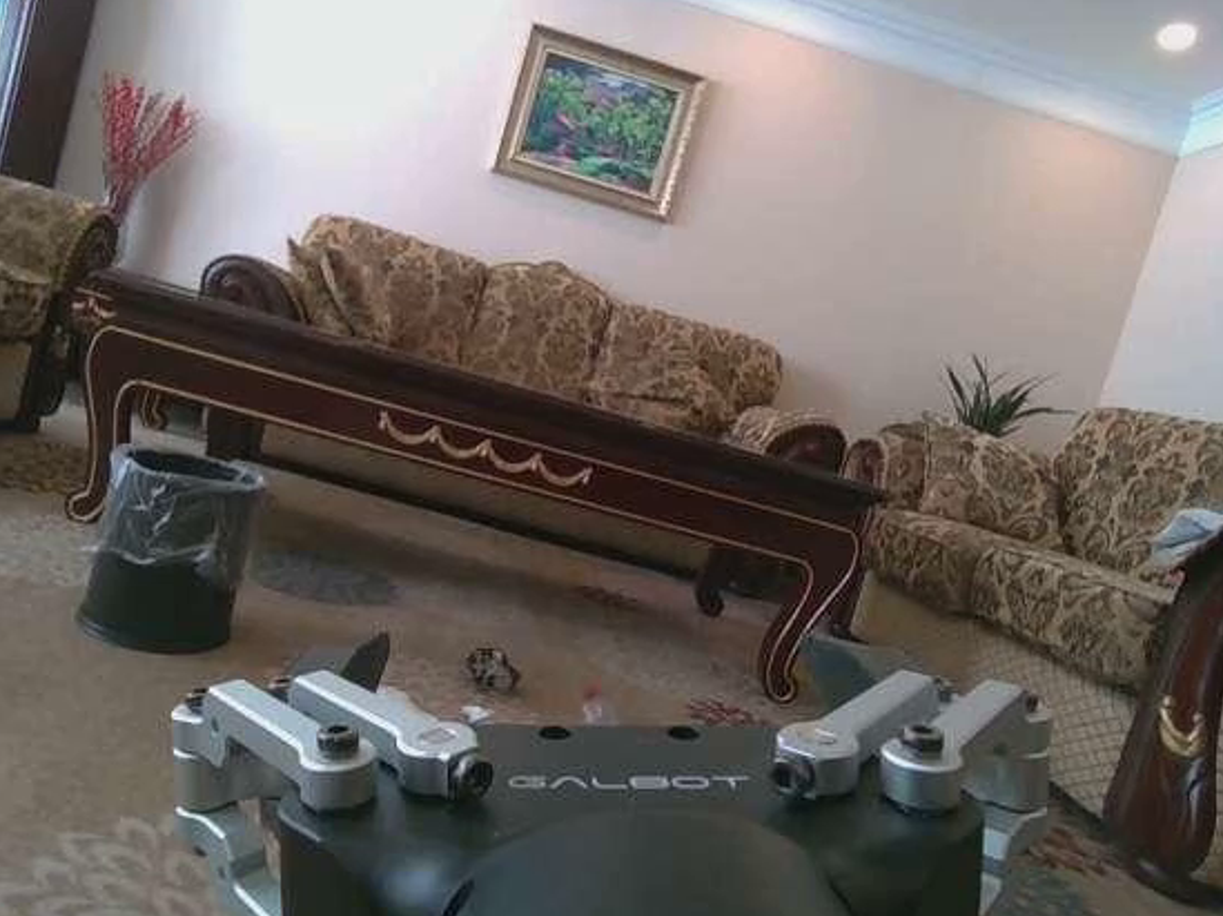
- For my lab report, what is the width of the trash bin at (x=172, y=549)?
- Probably around 19.7 cm.
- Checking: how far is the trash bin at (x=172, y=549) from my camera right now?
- 124.8 cm or so.
